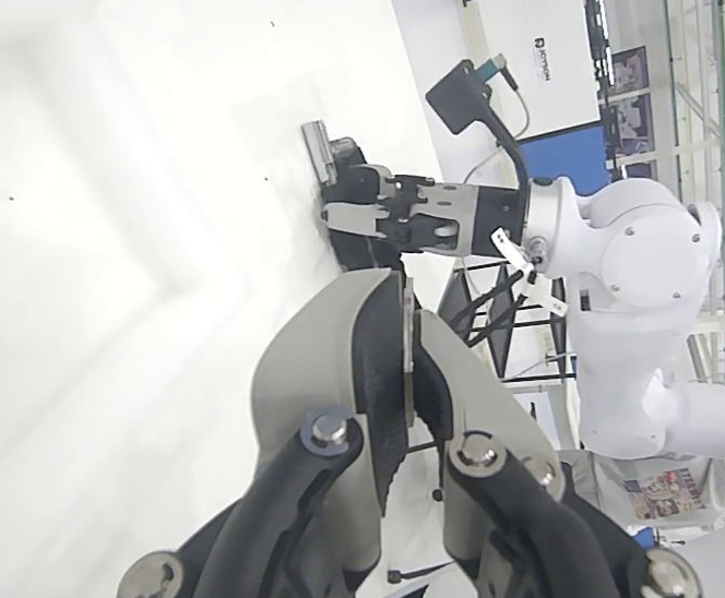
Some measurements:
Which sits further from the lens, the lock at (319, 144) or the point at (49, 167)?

The lock at (319, 144) is the more distant one.

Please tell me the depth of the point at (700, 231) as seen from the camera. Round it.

34 centimeters from the camera.

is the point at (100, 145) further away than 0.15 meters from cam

yes

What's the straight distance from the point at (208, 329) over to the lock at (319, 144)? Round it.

It comes to 21 centimeters.

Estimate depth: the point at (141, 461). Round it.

Around 26 centimeters.

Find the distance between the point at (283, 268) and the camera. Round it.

About 40 centimeters.

